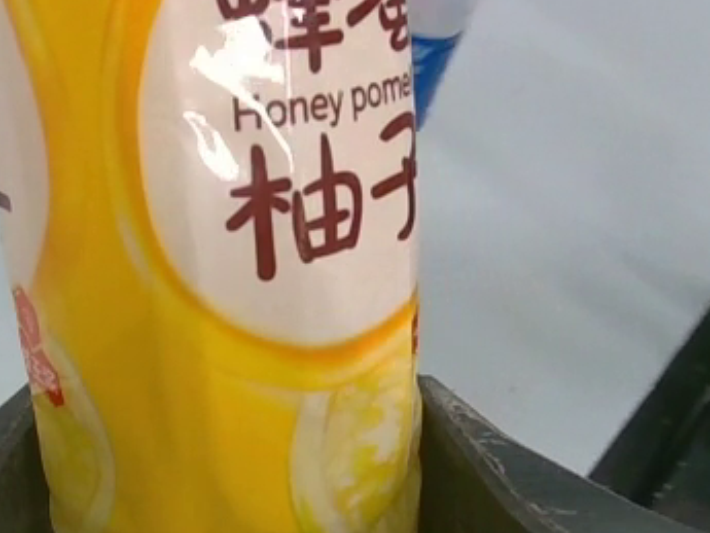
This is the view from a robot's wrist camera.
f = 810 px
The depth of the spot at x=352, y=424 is 9.7 centimetres.
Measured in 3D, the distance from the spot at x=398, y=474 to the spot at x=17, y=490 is 5.2 centimetres.
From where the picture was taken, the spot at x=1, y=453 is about 10.1 centimetres away.
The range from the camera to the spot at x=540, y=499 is 9.3 centimetres.
